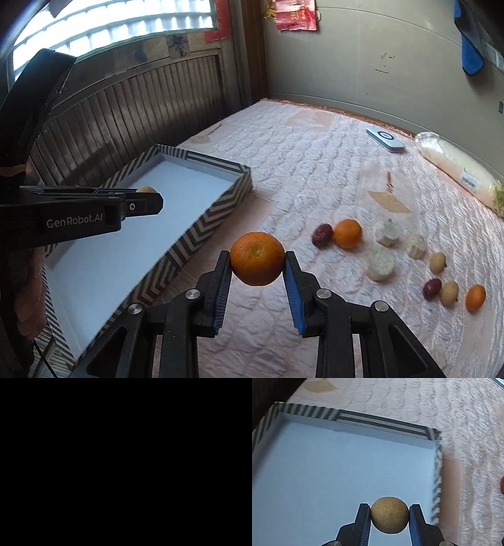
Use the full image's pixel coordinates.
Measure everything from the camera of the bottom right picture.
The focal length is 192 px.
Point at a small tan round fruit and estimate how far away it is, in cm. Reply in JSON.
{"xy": [390, 520], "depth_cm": 11.2}
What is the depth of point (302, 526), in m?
0.18
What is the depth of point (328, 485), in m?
0.20
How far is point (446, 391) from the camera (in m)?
0.33
